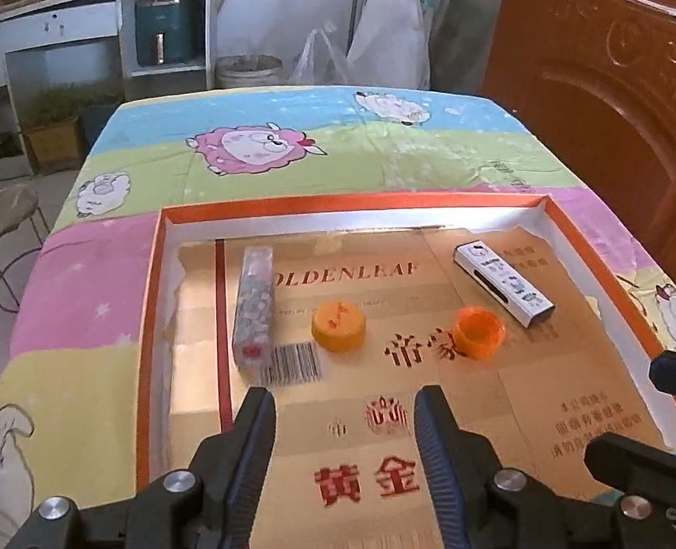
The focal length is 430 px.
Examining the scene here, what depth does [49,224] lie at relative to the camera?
4.215ft

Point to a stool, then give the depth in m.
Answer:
(1, 217), 0.885 m

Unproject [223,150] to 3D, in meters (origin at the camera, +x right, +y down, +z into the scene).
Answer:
(-0.111, -0.119, 0.396)

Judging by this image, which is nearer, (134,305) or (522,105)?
(134,305)

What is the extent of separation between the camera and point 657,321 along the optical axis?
0.28 metres

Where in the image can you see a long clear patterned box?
(253, 312)

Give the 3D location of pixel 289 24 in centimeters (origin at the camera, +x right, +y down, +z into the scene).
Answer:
(-22.5, -112.5, 170.8)

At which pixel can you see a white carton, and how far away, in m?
(503,284), 0.263 m

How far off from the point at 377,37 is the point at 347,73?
164mm

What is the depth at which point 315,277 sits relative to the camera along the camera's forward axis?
0.904ft

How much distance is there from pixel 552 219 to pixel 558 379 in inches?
5.75

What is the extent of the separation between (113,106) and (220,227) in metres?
1.57

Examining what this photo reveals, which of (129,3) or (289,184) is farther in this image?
(129,3)

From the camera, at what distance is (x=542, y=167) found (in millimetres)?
443

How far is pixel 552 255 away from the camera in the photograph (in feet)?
1.02

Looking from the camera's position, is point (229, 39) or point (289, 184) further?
point (229, 39)

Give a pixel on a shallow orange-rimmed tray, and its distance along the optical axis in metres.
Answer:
[151,286], 0.220 metres

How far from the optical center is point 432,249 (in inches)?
12.08

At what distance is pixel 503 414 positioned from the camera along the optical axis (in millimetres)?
211

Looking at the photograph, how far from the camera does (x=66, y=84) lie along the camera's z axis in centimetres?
148.2

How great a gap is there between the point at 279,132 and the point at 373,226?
18.8 centimetres
